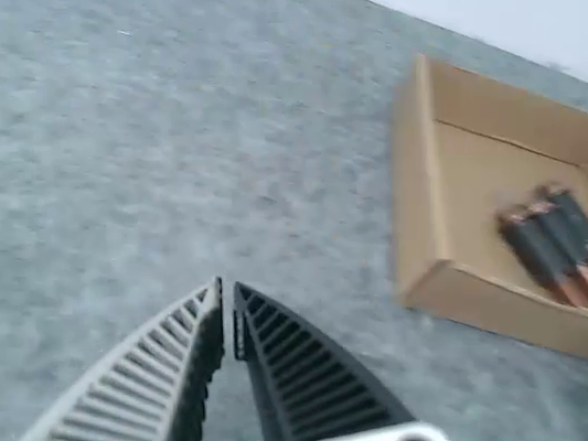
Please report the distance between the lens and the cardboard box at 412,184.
approx. 26.8 centimeters
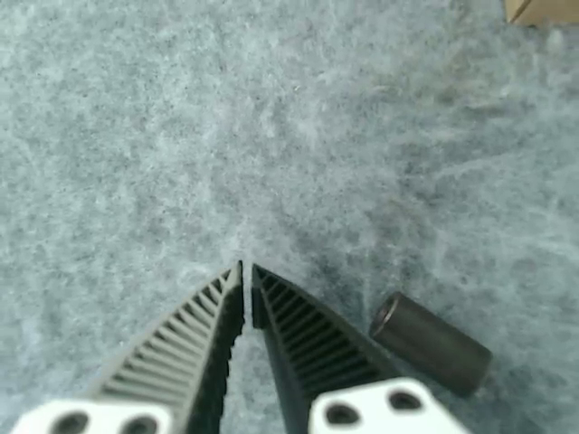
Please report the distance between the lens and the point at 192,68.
approx. 15.7 centimeters
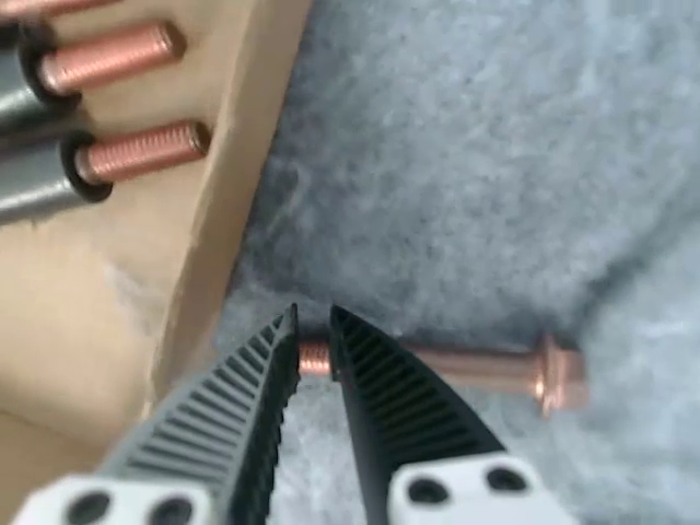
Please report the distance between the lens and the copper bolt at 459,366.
approx. 12.7 centimeters
